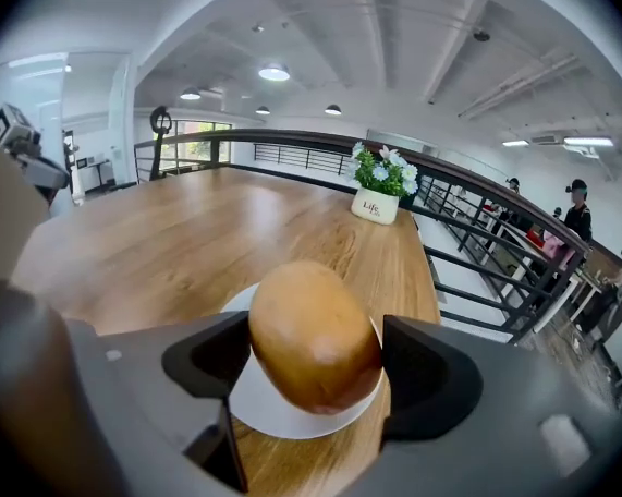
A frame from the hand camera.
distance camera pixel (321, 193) Approx. 56.5 cm.
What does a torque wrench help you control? How tightly a fastener is turned
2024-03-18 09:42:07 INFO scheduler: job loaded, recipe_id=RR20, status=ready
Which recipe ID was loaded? The recipe ID loaded was RR20.
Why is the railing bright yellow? It isn't; the railing is dark.
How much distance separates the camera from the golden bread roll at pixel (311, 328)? Approx. 6.9 cm.
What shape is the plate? Round
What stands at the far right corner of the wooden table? A potted plant with flowers
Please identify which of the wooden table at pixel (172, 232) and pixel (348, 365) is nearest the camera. Pixel (348, 365).
